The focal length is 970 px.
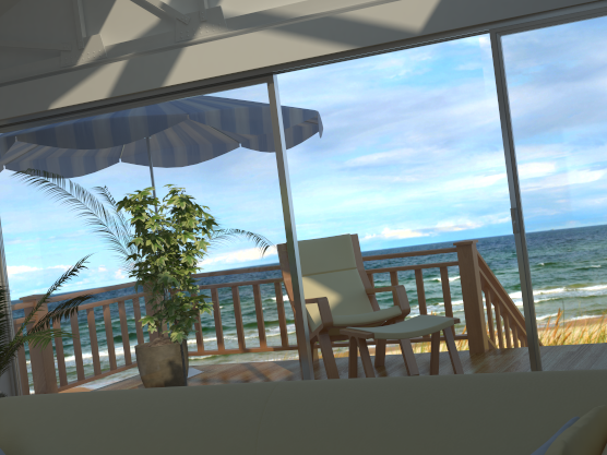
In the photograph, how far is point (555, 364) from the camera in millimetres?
4851

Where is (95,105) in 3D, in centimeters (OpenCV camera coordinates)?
(-127, -75, 594)

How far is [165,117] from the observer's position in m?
5.82

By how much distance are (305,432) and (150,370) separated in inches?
134

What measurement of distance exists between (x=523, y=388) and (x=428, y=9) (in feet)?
9.40

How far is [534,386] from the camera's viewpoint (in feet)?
8.28

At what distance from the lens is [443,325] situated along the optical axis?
580cm

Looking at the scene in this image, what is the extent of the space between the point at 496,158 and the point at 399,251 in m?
1.61

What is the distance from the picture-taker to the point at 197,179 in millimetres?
5752

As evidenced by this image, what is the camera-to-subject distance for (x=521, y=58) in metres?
4.83

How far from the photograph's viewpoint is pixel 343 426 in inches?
105

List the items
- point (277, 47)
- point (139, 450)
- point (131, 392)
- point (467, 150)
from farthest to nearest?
point (467, 150) → point (277, 47) → point (131, 392) → point (139, 450)

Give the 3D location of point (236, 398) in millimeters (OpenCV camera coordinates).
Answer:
(-200, 513, 2911)

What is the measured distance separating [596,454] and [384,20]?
11.2 ft

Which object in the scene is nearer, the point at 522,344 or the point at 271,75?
the point at 271,75

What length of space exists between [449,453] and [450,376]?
0.82ft

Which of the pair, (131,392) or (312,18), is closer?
(131,392)

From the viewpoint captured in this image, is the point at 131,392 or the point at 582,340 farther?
the point at 582,340

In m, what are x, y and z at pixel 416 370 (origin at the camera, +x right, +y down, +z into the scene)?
(0.76, 0.96, 6.50)

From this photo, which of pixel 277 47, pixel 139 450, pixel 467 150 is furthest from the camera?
pixel 467 150

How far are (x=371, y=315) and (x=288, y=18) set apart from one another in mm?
2120

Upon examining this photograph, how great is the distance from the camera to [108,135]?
601 cm

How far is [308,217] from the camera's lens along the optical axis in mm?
11819
